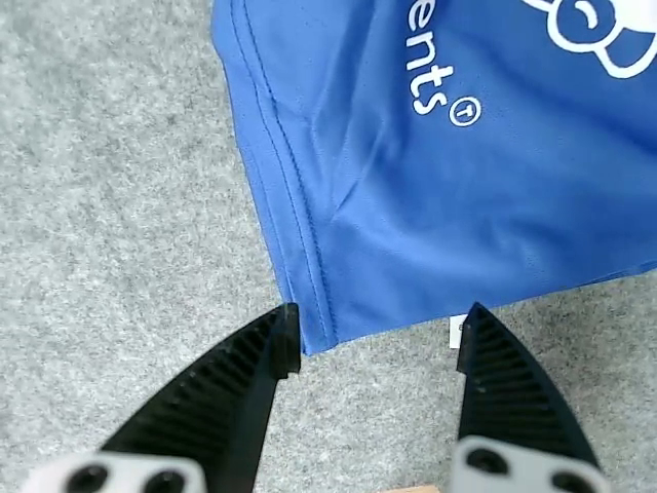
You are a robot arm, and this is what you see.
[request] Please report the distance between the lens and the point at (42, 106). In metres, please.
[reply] 0.200
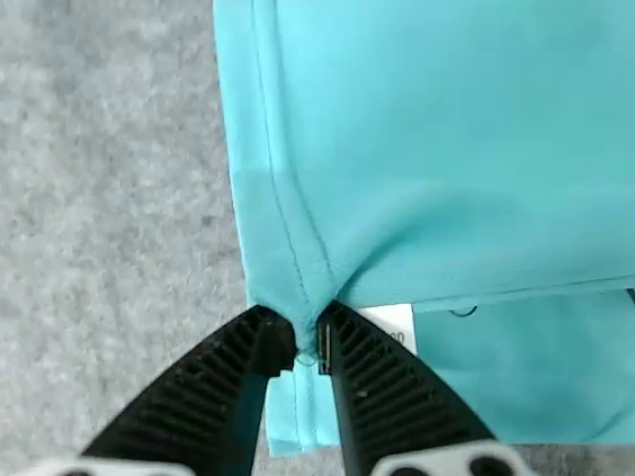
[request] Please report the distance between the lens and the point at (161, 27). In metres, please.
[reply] 0.171
